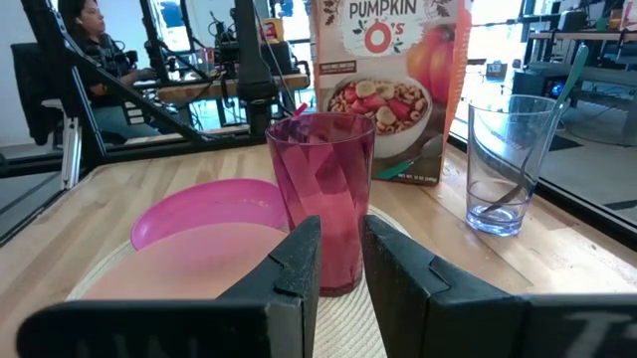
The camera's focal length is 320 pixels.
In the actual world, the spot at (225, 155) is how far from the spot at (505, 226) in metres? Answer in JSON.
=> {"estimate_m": 0.534}
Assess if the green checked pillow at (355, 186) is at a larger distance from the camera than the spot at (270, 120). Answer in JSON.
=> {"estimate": null}
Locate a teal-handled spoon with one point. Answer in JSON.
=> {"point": [575, 70]}
